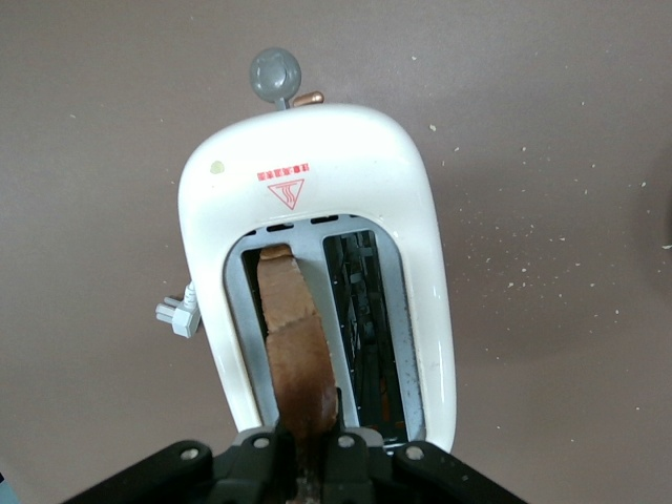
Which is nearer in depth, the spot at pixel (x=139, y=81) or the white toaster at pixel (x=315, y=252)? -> white toaster at pixel (x=315, y=252)
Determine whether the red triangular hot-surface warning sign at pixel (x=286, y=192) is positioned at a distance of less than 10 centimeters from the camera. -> no
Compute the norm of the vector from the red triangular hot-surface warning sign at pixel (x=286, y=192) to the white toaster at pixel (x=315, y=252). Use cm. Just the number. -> 3.3
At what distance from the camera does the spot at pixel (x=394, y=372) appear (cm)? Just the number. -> 22.1
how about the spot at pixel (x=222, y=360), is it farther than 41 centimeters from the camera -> no
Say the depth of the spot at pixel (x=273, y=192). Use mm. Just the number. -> 188
